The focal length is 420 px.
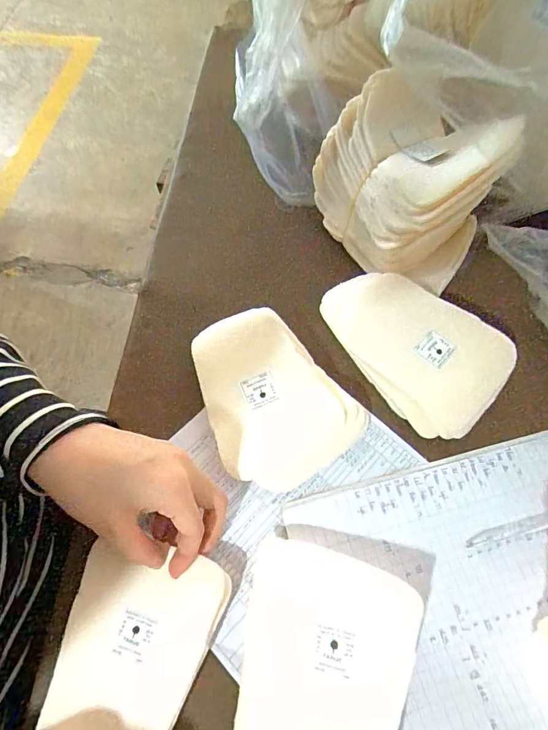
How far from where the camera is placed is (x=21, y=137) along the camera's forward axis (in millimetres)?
1483

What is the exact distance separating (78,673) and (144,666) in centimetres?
4.2

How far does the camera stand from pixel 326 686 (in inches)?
9.93

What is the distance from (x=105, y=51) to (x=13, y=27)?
46.5 centimetres

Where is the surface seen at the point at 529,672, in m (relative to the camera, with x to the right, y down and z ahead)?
(0.166, 0.199, 0.271)

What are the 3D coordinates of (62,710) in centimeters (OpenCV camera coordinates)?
(-13.3, 21.8, 26.3)

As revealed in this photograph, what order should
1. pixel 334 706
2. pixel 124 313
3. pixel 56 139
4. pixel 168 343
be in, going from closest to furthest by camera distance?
pixel 334 706 < pixel 168 343 < pixel 124 313 < pixel 56 139

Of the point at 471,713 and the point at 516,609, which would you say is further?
the point at 516,609

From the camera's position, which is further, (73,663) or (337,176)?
(337,176)

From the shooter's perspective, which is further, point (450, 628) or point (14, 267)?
point (14, 267)

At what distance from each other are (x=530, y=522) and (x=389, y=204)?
27.1 centimetres

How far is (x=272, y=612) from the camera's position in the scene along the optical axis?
0.938 feet

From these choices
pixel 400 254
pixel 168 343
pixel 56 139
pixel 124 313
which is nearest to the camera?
pixel 400 254

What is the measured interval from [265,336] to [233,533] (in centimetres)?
16.0

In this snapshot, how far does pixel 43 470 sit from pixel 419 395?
27.4cm

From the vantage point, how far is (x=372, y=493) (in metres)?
0.323

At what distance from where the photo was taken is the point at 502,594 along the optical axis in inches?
11.56

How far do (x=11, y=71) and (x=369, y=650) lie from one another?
2100mm

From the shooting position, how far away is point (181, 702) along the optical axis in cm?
26.6

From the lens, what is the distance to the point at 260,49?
1.005ft

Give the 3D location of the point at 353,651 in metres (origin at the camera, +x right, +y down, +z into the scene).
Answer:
(0.049, 0.175, 0.254)

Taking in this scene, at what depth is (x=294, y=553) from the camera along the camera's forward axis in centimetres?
29.7

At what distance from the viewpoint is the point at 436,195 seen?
0.321m
